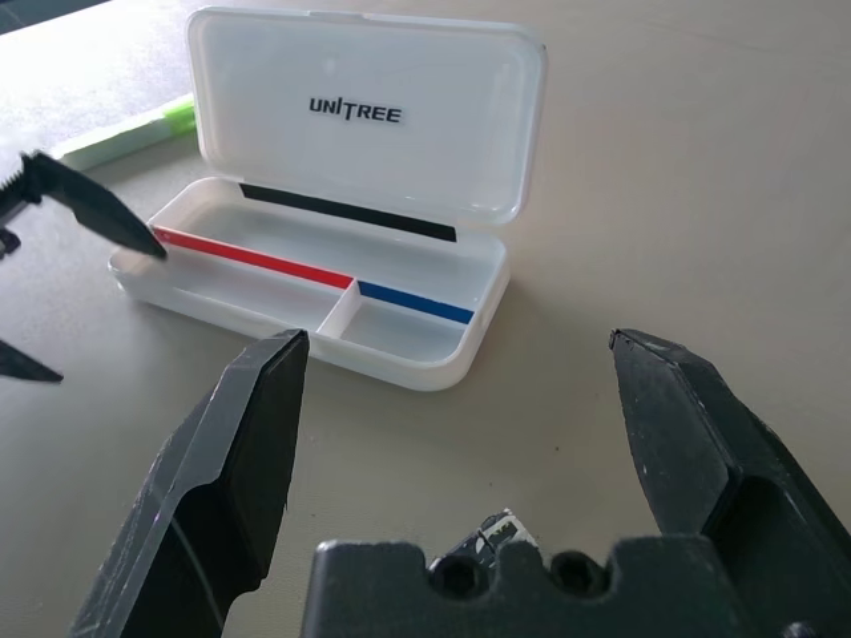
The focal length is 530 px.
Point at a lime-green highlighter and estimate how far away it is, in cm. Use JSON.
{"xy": [96, 146], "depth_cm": 37.5}
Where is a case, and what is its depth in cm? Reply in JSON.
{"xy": [367, 140], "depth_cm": 26.6}
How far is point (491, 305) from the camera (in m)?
0.24
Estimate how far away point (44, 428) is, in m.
0.23
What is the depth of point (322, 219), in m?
0.30
